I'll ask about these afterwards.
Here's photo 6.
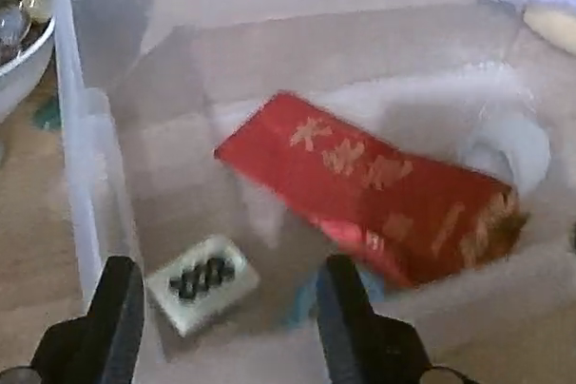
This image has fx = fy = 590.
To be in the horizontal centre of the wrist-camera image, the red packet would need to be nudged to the left.
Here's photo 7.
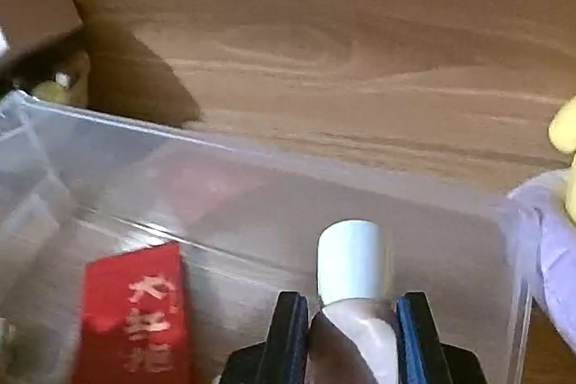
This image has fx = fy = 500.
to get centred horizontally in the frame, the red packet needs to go right.
